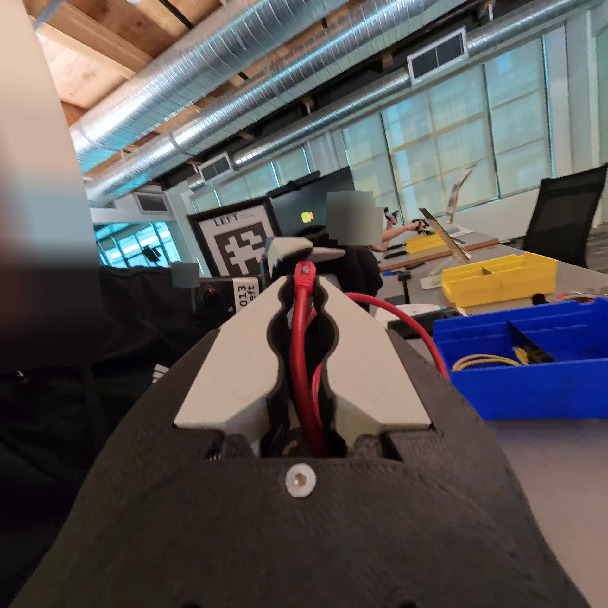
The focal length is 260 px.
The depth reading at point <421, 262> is 1.73 m.
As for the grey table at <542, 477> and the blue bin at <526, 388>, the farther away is the blue bin.
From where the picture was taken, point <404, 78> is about 3.57 m away.
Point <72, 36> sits 2.09 m from the camera.
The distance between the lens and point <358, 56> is 2.73 m.
